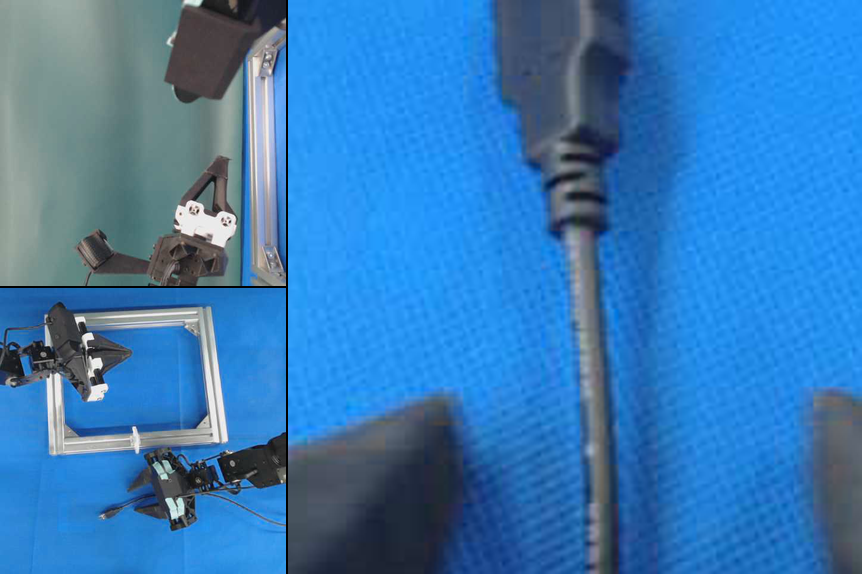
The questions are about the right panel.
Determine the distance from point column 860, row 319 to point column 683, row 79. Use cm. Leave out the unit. 3.6
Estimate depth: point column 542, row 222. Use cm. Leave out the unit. 17.9
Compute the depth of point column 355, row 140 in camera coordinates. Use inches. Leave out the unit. 7.2
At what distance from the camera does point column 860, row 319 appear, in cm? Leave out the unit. 17.2
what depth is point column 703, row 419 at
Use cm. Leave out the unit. 16.8
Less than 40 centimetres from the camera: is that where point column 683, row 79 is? Yes.
